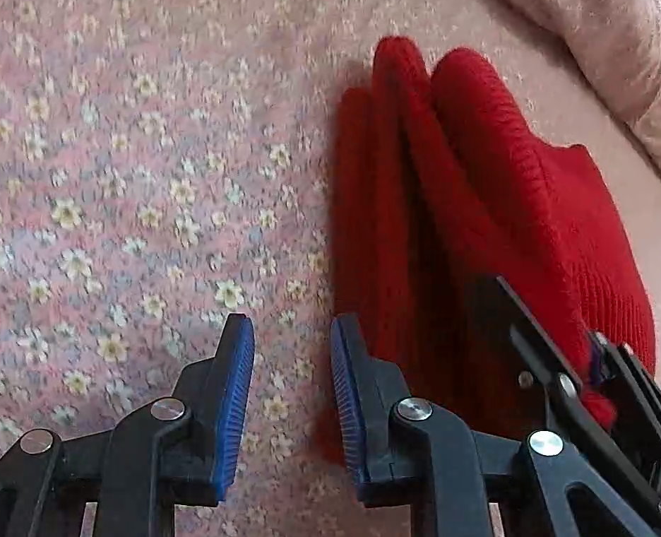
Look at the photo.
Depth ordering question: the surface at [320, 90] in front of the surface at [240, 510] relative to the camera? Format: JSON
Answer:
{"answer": false}
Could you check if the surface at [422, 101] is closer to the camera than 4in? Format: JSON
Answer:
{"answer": false}
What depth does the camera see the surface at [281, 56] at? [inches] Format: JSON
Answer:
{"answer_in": 8.0}
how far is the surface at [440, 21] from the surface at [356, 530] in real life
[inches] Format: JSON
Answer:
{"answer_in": 13.7}
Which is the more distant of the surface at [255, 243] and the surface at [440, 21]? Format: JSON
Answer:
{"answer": "surface at [440, 21]"}
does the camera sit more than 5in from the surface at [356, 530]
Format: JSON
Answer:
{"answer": true}
